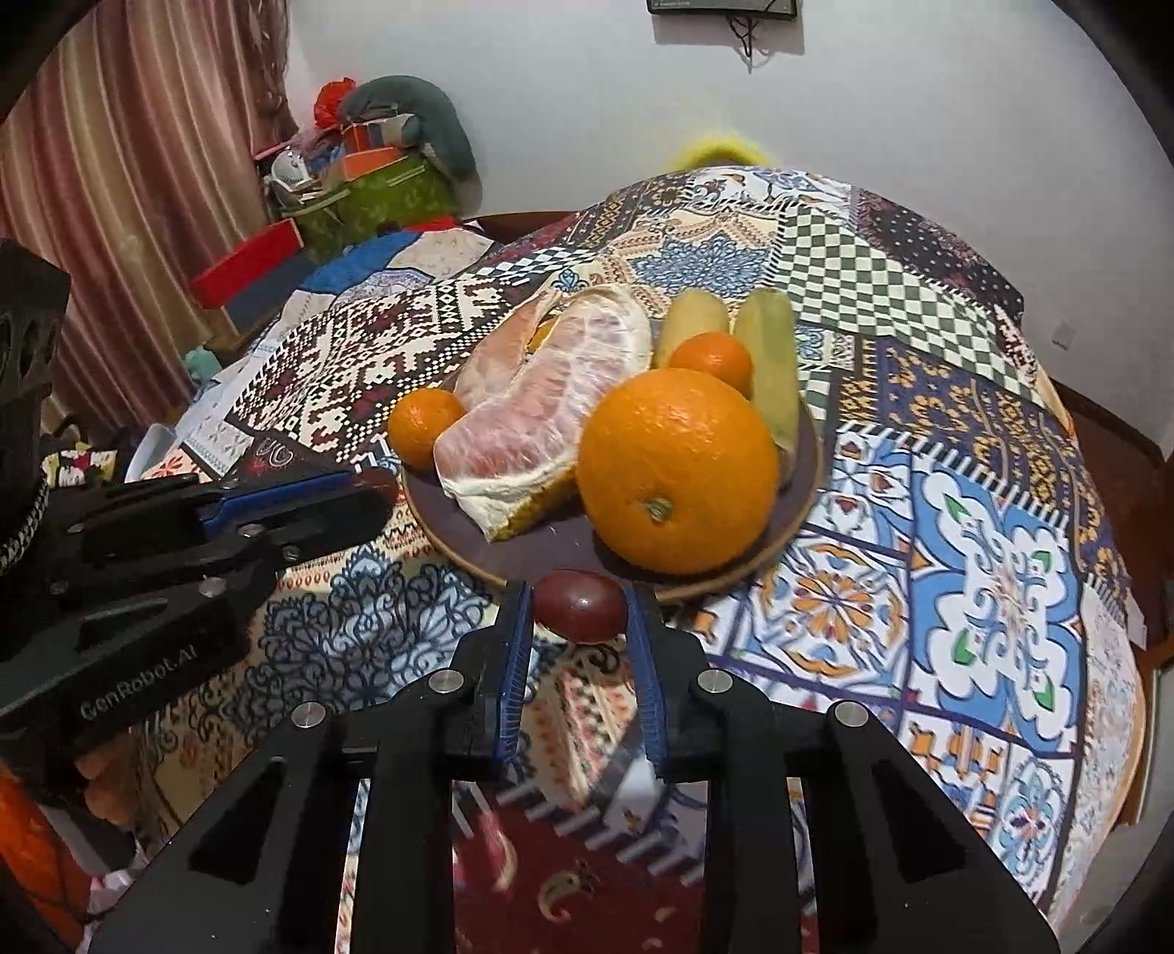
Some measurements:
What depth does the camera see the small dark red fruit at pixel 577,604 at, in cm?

11.5 cm

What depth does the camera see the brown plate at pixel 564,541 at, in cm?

17.5 cm

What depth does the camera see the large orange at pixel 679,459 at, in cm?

12.2 cm

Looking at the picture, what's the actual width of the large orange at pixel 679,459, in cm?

6.2 cm

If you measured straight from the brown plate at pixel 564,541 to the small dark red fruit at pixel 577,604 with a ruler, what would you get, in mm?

61 mm

